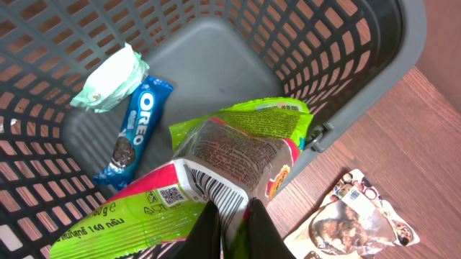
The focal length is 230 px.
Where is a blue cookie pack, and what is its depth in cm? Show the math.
Pixel: (151, 93)
Edges: (111, 183), (159, 79)
Span in the image = √((159 - 111)² + (183 - 79)²) = 115 px
Actual span ≈ 18.5 cm
Distance from the camera = focal length · actual span / span in the image = 230 · 18.5 / 115 = 37.0 cm
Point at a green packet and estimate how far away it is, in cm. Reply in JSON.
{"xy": [138, 222], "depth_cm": 11.3}
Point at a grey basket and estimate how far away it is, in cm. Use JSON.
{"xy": [324, 52], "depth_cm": 30.3}
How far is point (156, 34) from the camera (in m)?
0.378
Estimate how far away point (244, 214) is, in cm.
7.8
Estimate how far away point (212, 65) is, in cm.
43.1
